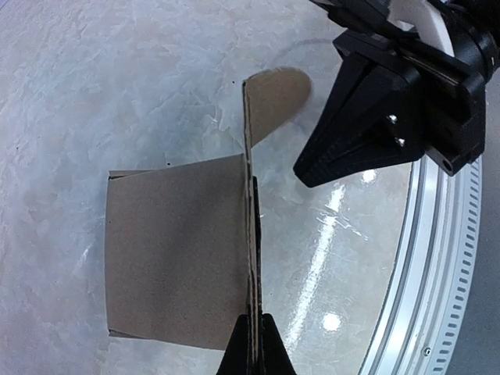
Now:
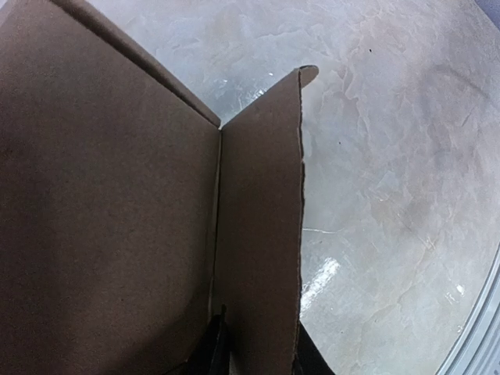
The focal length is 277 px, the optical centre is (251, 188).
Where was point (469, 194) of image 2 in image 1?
hidden
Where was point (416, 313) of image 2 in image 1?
[333, 264]
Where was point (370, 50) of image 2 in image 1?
[233, 81]
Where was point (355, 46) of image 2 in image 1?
[220, 85]
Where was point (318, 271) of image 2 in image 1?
hidden
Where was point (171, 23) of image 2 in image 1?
[90, 127]
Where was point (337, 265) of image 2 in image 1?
hidden
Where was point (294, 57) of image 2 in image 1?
[176, 117]
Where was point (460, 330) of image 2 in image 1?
[391, 265]
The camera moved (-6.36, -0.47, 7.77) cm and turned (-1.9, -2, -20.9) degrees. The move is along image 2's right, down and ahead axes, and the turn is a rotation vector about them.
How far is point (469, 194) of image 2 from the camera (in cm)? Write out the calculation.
Same point in image 1: hidden, so can't triangulate
Depth by eye ≈ 18.5 cm
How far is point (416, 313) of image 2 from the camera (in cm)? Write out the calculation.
Same point in image 1: (333, 264)
Lens distortion: too large to triangulate
Depth by eye ≈ 15.9 cm
